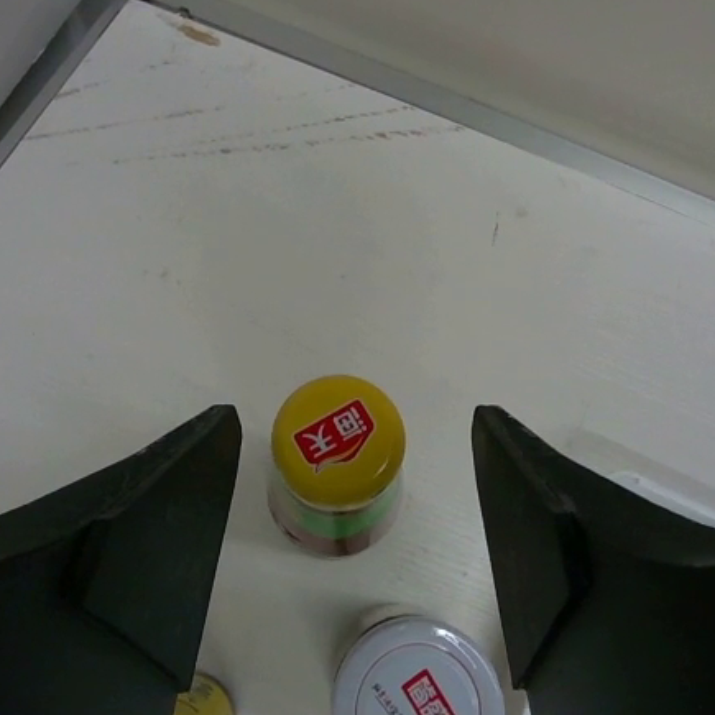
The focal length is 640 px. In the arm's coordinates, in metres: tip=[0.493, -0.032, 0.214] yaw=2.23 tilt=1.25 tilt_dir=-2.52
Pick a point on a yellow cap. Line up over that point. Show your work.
Yellow cap: at (337, 429)
Spot straight below the gripper: (351, 431)
Offset right in the picture ≈ -0.004 m
Offset up in the picture ≈ 0.000 m
Picture right, in the arm's axes = (cos(yaw), sin(yaw)) = (cos(2.23), sin(2.23)) = (-0.612, 0.790)
Picture up, in the arm's axes = (-sin(yaw), cos(yaw)) = (-0.790, -0.612)
Move = offset right * picture right + offset up * picture up = -0.004 * (-0.612, 0.790) + 0.000 * (-0.790, -0.612) = (0.002, -0.003) m
Goal = tip + move = (0.493, -0.032) + (0.002, -0.003) = (0.495, -0.035) m
Length of the move = sqrt(0.002^2 + (-0.003)^2) = 0.004 m
Lined up already (within 0.02 m)? 0.004 < 0.02, so yes
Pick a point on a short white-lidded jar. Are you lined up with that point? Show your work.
Short white-lidded jar: at (413, 676)
Spot straight below the gripper: (351, 431)
Offset right in the picture ≈ 0.028 m
Offset up in the picture ≈ -0.065 m
Picture right, in the arm's axes = (cos(yaw), sin(yaw)) = (cos(2.23), sin(2.23)) = (-0.612, 0.790)
Picture up, in the arm's axes = (-sin(yaw), cos(yaw)) = (-0.790, -0.612)
Move = offset right * picture right + offset up * picture up = 0.028 * (-0.612, 0.790) + (-0.065) * (-0.790, -0.612) = (0.034, 0.062) m
Goal = tip + move = (0.493, -0.032) + (0.034, 0.062) = (0.527, 0.030) m
Length of the move = sqrt(0.034^2 + 0.062^2) = 0.071 m
Lined up (within 0.02 m)? 0.071 >= 0.02, so no
